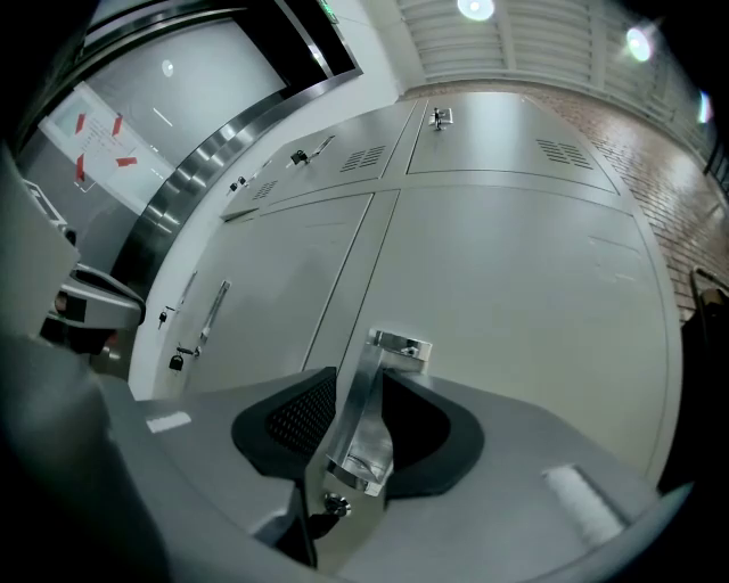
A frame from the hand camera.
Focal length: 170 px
Query: which is nearer, pixel [238, 290] or pixel [335, 349]
Result: Of pixel [238, 290] and pixel [335, 349], the shallower in depth is pixel [335, 349].
Query: In this image, is pixel [467, 243] over 8.8 cm away from the camera? Write 1 for yes and 0 for no.
Result: 1
Query: Along the viewing direction, how far away is pixel [501, 323]? Give it in cm. A rough figure will do.
Result: In this image, the depth of pixel [501, 323] is roughly 9 cm.
Query: distance from camera to pixel [457, 309]? Give it in cm. A rough figure will do.
Result: The distance from the camera to pixel [457, 309] comes out to 10 cm.
